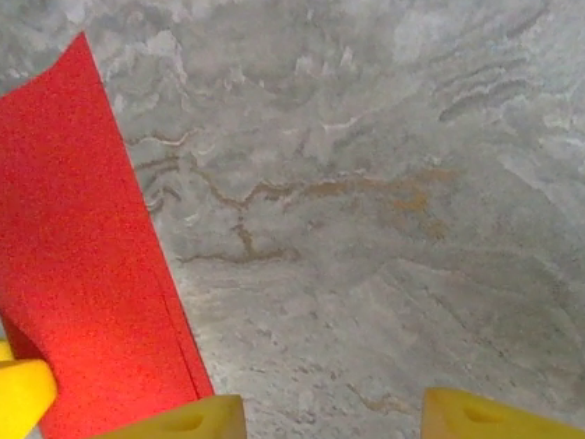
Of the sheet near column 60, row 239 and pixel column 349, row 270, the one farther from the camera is the sheet near column 60, row 239.
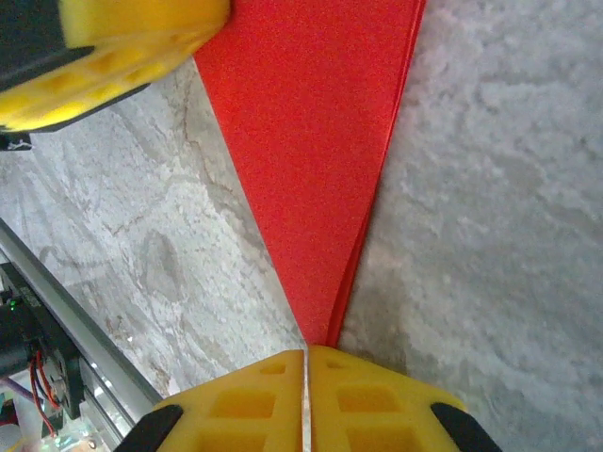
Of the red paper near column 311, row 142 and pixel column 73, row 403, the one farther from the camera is pixel column 73, row 403.
